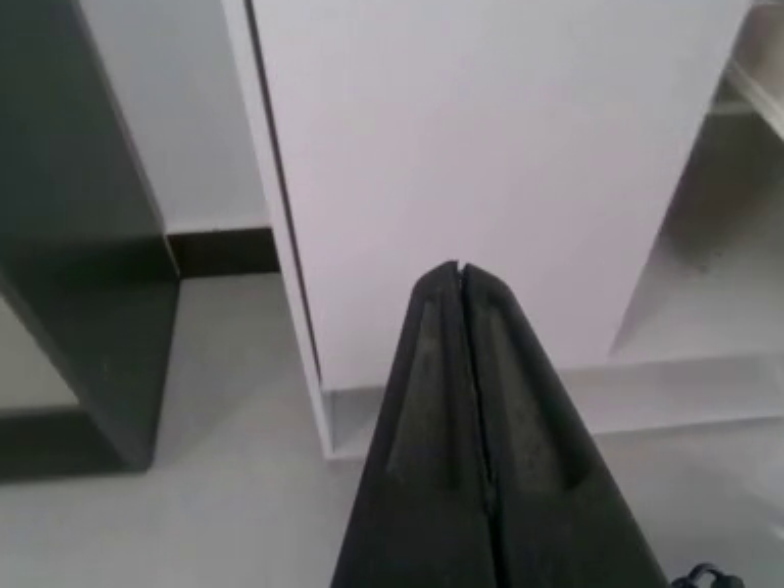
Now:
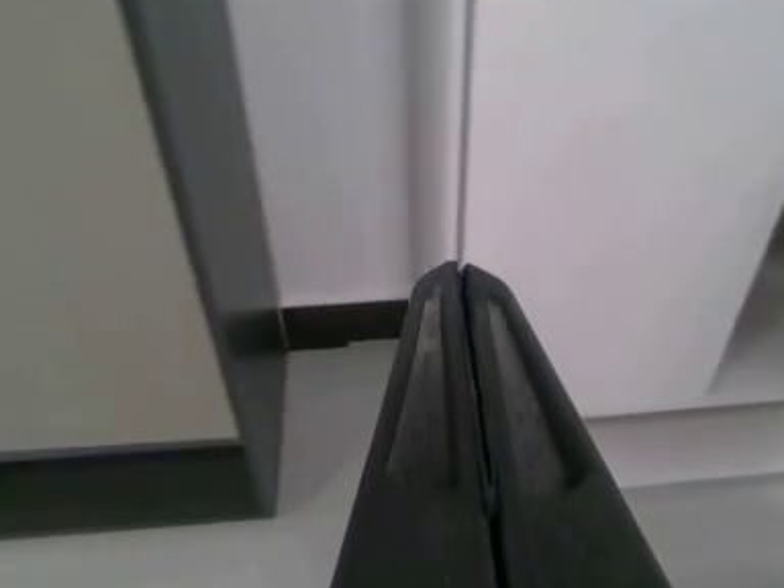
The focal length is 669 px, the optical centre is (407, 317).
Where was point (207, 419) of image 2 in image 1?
[39, 385]
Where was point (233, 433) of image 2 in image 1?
[71, 396]
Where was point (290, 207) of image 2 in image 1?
[159, 124]
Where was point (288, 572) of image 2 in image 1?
[159, 531]
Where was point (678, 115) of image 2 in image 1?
[544, 45]
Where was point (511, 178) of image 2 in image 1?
[336, 125]
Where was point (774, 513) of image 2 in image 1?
[684, 468]
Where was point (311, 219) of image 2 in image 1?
[185, 137]
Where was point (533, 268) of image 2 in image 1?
[385, 227]
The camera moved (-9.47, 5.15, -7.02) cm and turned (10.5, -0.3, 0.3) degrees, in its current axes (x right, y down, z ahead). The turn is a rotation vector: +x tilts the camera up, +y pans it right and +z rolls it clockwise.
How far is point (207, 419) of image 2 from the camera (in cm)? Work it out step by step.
Match in image 1: (39, 385)
Lens distortion: small
Without the rotation = (39, 385) rotated by (-10.5, 0.3, -0.3) degrees = (31, 514)
Parallax in x = 31 − 207 = -176 px
Pixels from centre = 31 − 407 = -376 px
Depth = (focal length × move right − pixels from centre × move ahead) / parallax = (669 × (-9.47) − (-376) × (-7.02)) / (-176) = (-6335.43 − 2639.52) / (-176) = -8974.95 / (-176) = 51.0 cm
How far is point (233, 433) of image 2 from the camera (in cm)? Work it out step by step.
Match in image 1: (71, 396)
Lens distortion: small
Without the rotation = (71, 396) rotated by (-10.5, 0.3, -0.3) degrees = (63, 526)
Parallax in x = 63 − 233 = -170 px
Pixels from centre = 63 − 407 = -344 px
Depth = (focal length × move right − pixels from centre × move ahead) / parallax = (669 × (-9.47) − (-344) × (-7.02)) / (-170) = (-6335.43 − 2414.88) / (-170) = -8750.31 / (-170) = 51.5 cm
